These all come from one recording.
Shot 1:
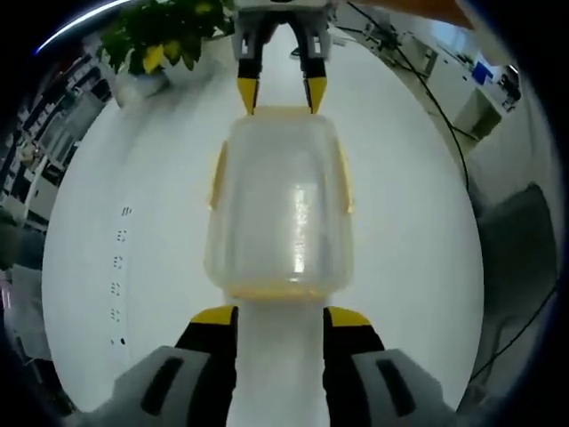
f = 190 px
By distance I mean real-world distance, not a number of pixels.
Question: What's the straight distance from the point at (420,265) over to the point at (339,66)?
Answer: 485 mm

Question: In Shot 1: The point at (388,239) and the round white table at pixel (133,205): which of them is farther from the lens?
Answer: the round white table at pixel (133,205)

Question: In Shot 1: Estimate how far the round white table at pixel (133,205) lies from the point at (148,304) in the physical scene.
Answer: 161 mm

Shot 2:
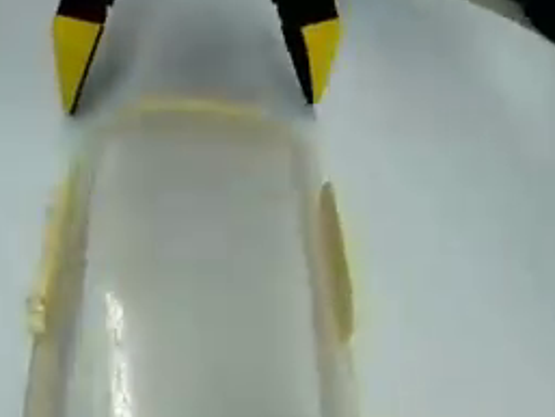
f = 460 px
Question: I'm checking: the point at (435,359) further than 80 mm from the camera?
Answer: yes

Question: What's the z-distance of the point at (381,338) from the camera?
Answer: 176 mm

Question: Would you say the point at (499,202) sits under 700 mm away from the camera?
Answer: yes

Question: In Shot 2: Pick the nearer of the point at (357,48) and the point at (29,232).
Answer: the point at (29,232)

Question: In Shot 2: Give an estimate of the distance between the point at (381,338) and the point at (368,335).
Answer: 6 mm

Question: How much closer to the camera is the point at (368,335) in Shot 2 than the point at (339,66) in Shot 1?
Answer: 171 mm

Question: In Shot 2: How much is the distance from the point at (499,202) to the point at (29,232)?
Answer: 257 mm

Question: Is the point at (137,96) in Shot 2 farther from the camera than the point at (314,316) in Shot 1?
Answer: yes

